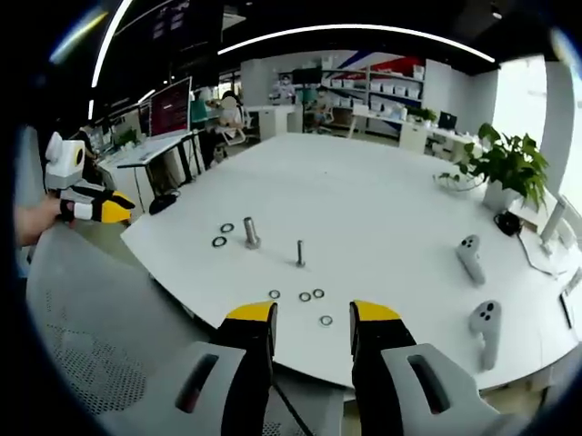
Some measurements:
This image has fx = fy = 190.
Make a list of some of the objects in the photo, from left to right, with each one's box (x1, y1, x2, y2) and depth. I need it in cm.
1. white desk: [122, 134, 582, 389], 45.0 cm
2. metal washer: [212, 236, 227, 248], 39.7 cm
3. metal bolt: [244, 217, 261, 249], 37.4 cm
4. white desk: [246, 104, 303, 141], 324.5 cm
5. metal washer: [319, 315, 333, 327], 26.0 cm
6. white desk: [347, 110, 478, 162], 209.2 cm
7. computer monitor: [438, 112, 457, 131], 244.9 cm

